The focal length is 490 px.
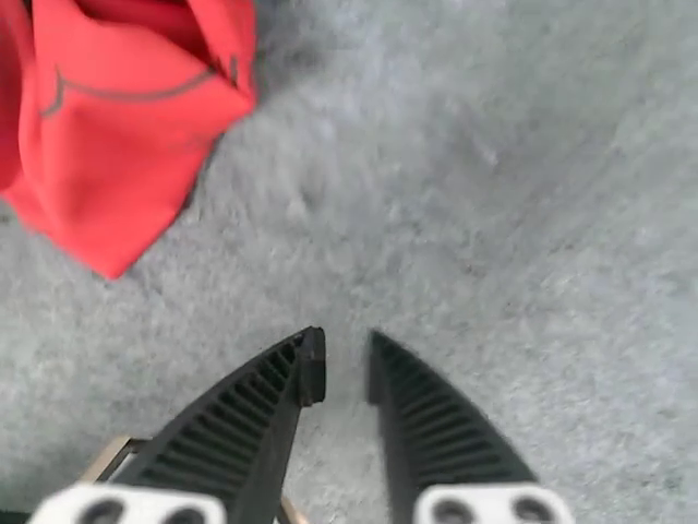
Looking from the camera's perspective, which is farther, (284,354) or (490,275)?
(490,275)

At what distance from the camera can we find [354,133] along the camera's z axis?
235 mm

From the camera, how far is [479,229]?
251mm

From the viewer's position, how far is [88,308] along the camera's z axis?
0.244 metres

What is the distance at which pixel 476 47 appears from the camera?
23.0 centimetres

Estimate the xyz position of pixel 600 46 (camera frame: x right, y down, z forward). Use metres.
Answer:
(0.120, -0.099, 0.233)

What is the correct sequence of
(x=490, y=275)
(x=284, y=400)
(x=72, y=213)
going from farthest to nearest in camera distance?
1. (x=490, y=275)
2. (x=72, y=213)
3. (x=284, y=400)

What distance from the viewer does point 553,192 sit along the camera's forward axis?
0.249 m

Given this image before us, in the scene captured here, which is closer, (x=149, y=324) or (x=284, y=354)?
(x=284, y=354)

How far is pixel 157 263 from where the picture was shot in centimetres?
24.2

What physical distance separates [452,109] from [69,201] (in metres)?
0.173

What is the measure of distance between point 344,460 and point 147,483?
212mm

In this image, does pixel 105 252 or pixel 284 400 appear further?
pixel 105 252

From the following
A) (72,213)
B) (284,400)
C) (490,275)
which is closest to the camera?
(284,400)

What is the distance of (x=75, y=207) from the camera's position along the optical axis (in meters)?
0.205

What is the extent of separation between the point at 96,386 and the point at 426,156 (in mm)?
203

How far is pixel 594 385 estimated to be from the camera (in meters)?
0.276

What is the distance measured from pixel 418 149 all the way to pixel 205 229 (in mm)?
110

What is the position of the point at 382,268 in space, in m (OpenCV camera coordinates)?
(0.019, 0.005, 0.251)

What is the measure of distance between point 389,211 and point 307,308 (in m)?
0.065

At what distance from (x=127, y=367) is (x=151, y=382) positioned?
0.014 metres

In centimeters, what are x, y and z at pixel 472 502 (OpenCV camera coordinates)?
(1.9, 3.6, 7.4)

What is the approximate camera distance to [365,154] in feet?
0.780
